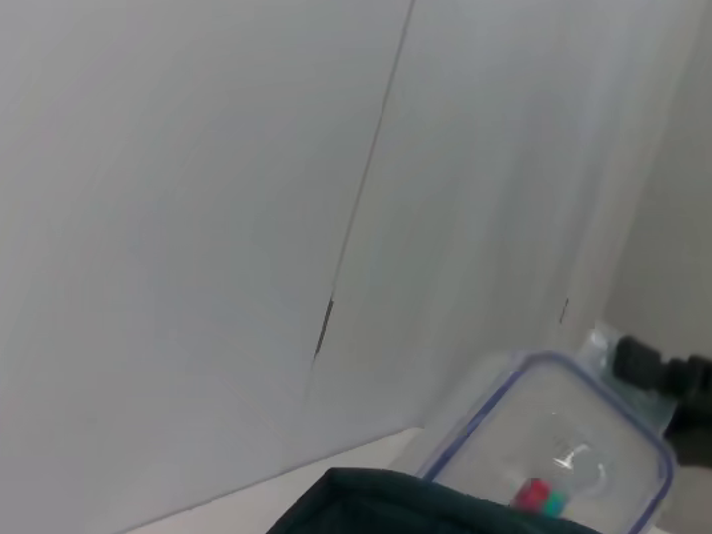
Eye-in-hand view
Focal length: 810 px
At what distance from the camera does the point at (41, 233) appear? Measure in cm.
Roughly 37.5 centimetres.

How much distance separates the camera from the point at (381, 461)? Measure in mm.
About 741 millimetres from the camera.

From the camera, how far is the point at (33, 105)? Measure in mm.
Its depth is about 352 millimetres.

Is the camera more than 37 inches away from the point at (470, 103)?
No

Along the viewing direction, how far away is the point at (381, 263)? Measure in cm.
Somewhere near 67.8 centimetres.

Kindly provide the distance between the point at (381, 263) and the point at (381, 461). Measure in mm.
192 millimetres or so.

